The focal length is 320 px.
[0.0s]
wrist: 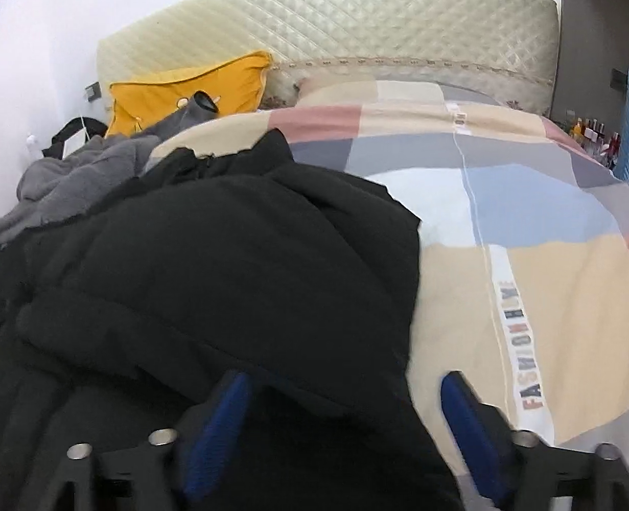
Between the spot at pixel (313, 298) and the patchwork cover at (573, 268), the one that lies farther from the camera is the patchwork cover at (573, 268).
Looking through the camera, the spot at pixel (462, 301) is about 265 mm away.
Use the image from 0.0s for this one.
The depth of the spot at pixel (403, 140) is 524 mm.
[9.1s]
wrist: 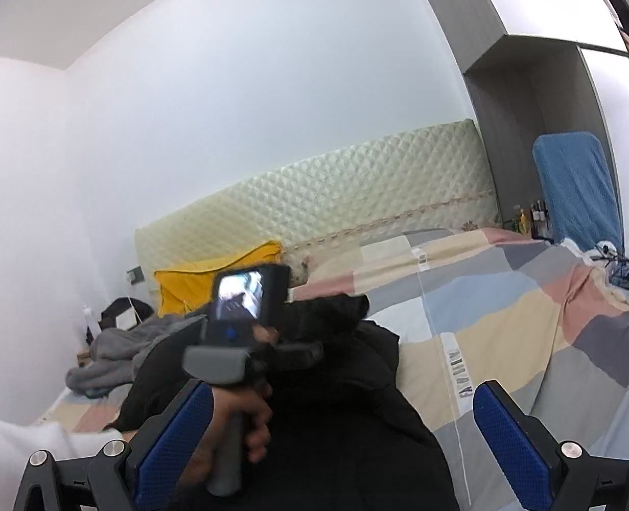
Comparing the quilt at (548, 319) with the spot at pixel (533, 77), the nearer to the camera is the quilt at (548, 319).
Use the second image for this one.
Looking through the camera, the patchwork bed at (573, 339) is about 341 mm away.
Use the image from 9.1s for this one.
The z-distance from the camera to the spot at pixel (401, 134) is 1243 mm.
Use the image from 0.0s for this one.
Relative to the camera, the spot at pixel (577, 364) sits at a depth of 184 mm.
